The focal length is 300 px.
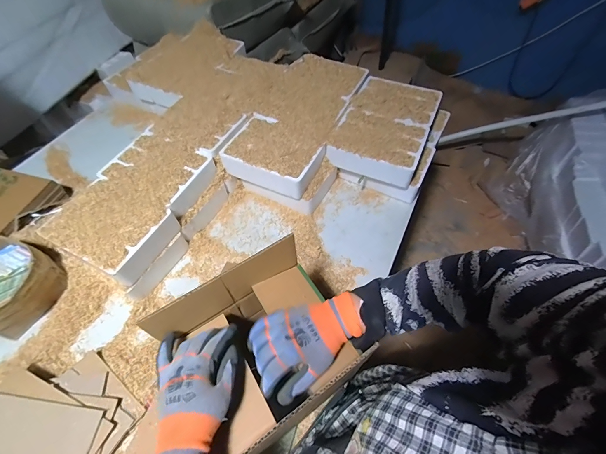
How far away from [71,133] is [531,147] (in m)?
2.320

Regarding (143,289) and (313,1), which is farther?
(313,1)

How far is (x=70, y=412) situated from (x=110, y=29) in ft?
5.862

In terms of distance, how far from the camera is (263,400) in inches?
15.78

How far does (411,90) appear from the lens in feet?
3.011

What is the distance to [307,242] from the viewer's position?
0.790m

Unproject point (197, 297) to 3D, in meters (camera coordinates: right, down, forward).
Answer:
(-0.149, 0.099, 0.420)

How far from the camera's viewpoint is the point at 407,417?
266 millimetres

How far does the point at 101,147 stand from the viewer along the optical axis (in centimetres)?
102.1

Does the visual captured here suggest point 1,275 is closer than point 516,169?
Yes

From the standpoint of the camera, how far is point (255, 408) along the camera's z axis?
1.303 ft

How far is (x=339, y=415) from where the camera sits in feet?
1.411

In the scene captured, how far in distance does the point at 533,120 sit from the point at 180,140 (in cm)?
192.3

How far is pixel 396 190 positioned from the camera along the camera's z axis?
858 millimetres

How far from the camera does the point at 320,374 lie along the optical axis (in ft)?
1.283

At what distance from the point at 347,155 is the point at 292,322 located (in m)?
0.521

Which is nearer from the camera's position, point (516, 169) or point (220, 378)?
point (220, 378)

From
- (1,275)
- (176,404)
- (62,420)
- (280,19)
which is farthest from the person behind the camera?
(280,19)

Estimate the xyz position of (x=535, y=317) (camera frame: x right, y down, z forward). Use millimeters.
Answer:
(215, 84, 275)

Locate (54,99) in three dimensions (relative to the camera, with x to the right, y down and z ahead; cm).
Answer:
(-123.1, -63.3, 147.2)

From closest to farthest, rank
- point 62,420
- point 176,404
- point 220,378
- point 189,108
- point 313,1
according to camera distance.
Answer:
point 176,404 < point 220,378 < point 62,420 < point 189,108 < point 313,1

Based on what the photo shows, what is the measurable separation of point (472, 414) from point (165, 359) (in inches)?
13.96

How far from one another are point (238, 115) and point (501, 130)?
1754mm
